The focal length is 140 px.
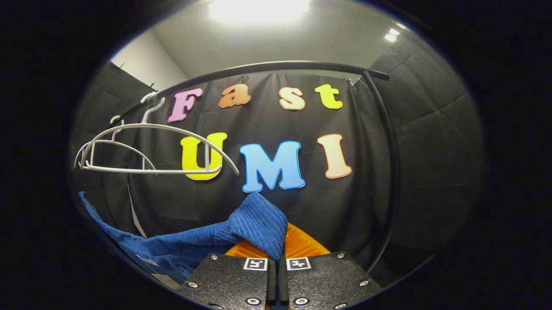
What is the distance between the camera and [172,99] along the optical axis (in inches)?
29.70

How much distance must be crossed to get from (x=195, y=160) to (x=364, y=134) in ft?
3.544

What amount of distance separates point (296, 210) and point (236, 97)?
34.05 inches

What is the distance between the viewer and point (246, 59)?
1.483 m

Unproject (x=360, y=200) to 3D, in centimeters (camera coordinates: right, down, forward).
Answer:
(50.5, 29.4, 68.9)

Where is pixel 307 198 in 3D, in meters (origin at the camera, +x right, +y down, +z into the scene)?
(0.156, 0.237, 0.679)

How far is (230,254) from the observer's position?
76 millimetres

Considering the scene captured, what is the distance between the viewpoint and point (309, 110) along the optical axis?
2.768ft

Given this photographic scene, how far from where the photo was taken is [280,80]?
34.81 inches

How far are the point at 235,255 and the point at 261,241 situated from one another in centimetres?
2.5

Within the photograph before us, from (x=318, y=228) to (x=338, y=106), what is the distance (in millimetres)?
913

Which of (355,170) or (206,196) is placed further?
(355,170)

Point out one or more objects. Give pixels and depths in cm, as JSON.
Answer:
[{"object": "garment", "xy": [254, 226], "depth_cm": 10.4}]

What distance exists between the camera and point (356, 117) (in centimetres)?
84.7

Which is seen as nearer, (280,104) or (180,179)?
(180,179)

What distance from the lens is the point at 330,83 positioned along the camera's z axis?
3.017 ft

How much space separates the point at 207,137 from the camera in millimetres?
738
